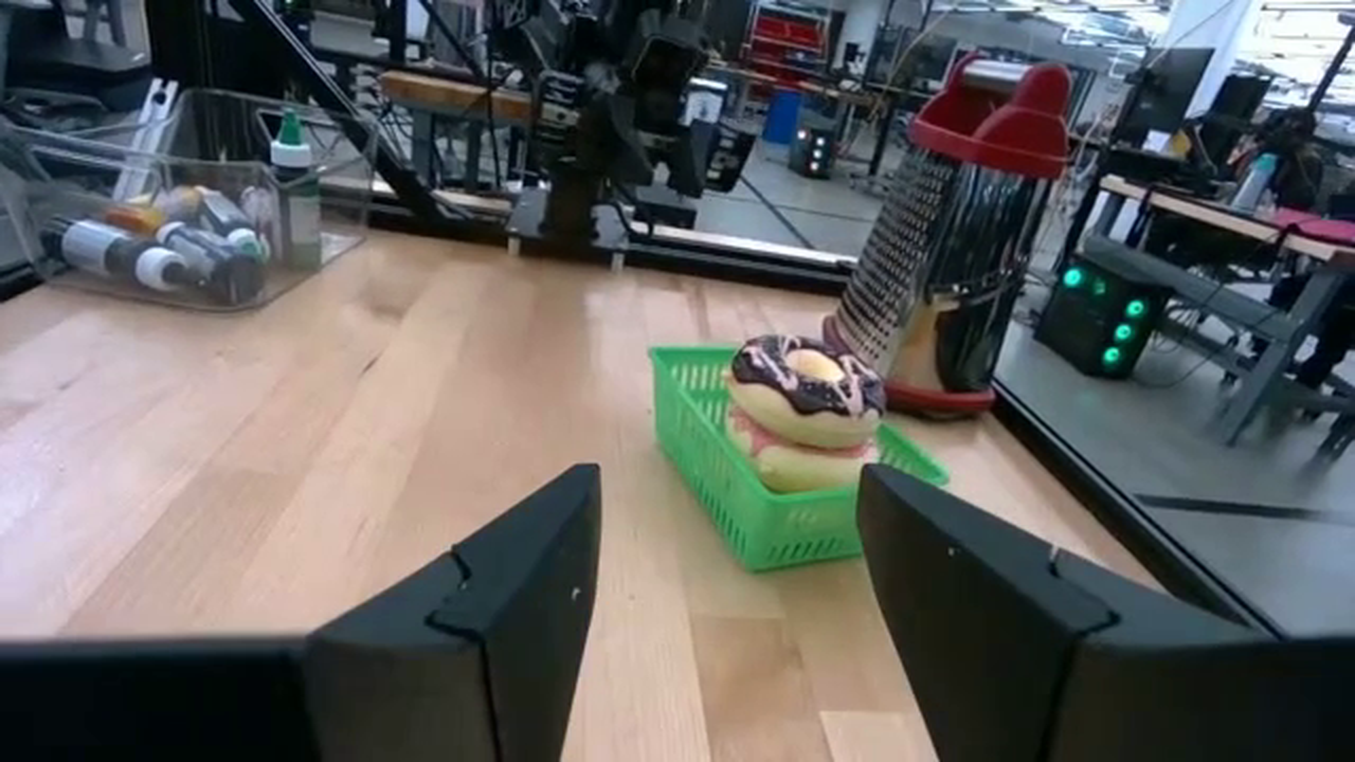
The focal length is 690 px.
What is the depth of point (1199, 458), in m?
2.623
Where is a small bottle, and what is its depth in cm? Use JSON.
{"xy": [96, 246], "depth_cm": 45.5}
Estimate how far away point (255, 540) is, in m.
0.294
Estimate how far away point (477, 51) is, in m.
1.987
